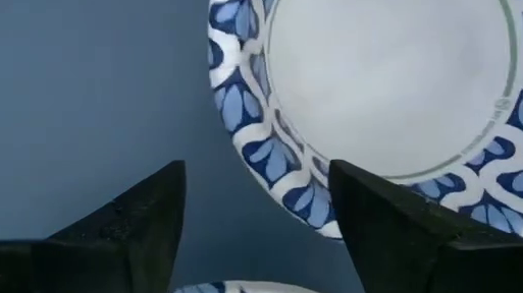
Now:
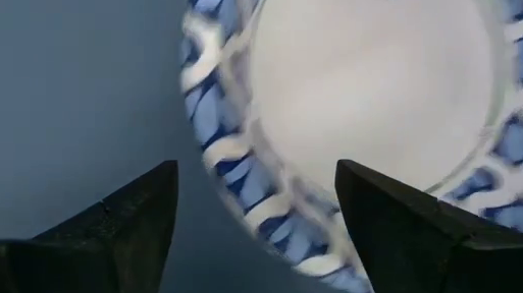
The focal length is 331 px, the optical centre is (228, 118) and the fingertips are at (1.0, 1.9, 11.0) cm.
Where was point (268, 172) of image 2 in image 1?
[288, 152]
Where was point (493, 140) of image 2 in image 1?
[509, 110]
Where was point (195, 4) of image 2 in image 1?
[215, 18]
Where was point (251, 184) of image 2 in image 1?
[274, 162]
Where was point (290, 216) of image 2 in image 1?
[311, 185]
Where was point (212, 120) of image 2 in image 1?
[238, 111]
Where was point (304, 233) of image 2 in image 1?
[324, 200]
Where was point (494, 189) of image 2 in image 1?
[511, 156]
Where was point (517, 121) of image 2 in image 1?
out of view
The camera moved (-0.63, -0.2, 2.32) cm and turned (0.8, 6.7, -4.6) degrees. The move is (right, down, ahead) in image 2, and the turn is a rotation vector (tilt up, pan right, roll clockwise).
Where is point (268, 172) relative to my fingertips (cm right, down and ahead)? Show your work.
In image 1: (288, 152)
Lens distortion: small
Without the rotation = (288, 152) rotated by (-0.8, -6.7, 4.6) degrees = (246, 159)
Parallax in x = 246 − 268 = -22 px
Pixels from centre = 246 − 228 = 18 px
Depth = (focal length × move right − pixels from centre × move ahead) ÷ parallax = (331 × (-0.63) − 18 × 2.32) ÷ (-22) = (-208.53 − 41.76) ÷ (-22) = -250.29 ÷ (-22) = 11.4 cm
Right of the camera = (x − centre x) × depth ÷ focal length = (268 − 228) × 11.4 ÷ 331 = 1.4 cm
Down from the camera = (y − centre y) × depth ÷ focal length = (172 − 118) × 11.4 ÷ 331 = 1.9 cm
From the fingertips = (right, down, depth) − fingertips = (1.4, 1.9, 11.4) − (1.0, 1.9, 11.0) = (0.4, 0.0, 0.4) cm
Between the fingers? yes
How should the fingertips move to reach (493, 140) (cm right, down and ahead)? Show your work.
In image 1: (509, 110)
Lens distortion: small
Without the rotation = (509, 110) rotated by (-0.8, -6.7, 4.6) degrees = (448, 134)
Parallax in x = 448 − 493 = -45 px
Pixels from centre = 448 − 228 = 220 px
Depth = (focal length × move right − pixels from centre × move ahead) ÷ parallax = (331 × (-0.63) − 220 × 2.32) ÷ (-45) = (-208.53 − 510.4) ÷ (-45) = -718.93 ÷ (-45) = 16.0 cm
Right of the camera ≈ 13.0 cm
Down from the camera ≈ 1.1 cm
From the fingertips = (right, down, depth) − fingertips = (13.0, 1.1, 16.0) − (1.0, 1.9, 11.0) = (12.0, -0.8, 5.0) cm
Between the fingers? no
